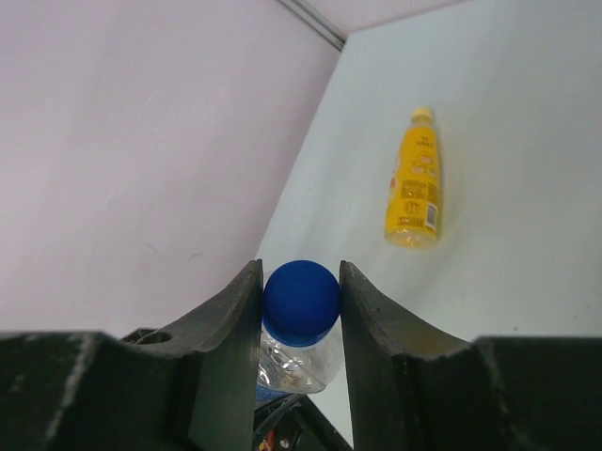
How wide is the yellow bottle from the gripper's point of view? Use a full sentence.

Edge to edge, the yellow bottle spans 6.1 centimetres.

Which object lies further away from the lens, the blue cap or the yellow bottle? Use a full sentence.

When the blue cap and the yellow bottle are compared by camera distance, the farther is the yellow bottle.

